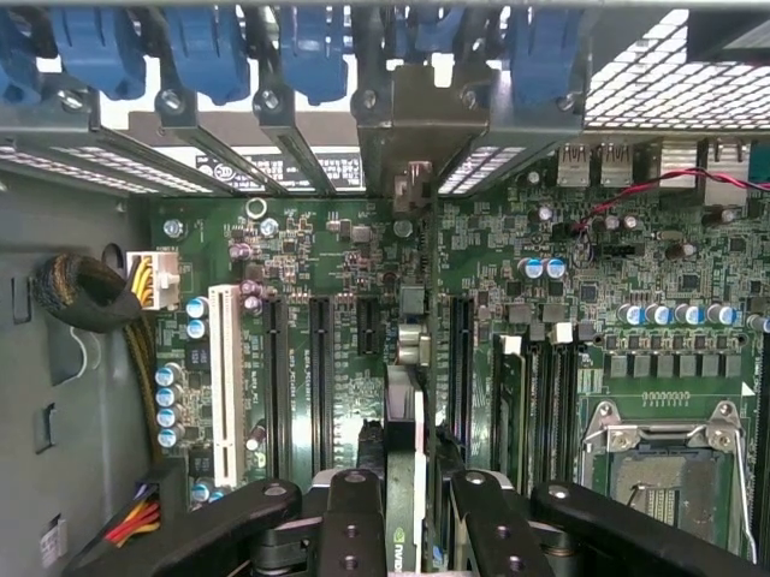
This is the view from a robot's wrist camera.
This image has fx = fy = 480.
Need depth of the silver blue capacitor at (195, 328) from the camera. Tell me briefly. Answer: About 20.4 centimeters.
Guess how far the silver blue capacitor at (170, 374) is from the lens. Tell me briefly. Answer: About 20.5 centimeters from the camera.
